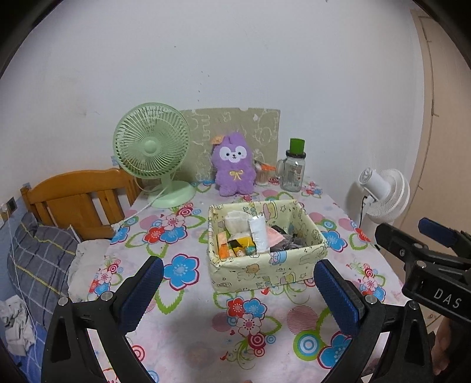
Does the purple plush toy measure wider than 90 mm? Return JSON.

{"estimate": true}

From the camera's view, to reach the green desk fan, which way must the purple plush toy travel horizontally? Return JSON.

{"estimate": "left"}

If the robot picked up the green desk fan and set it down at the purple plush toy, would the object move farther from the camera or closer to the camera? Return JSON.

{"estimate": "farther"}

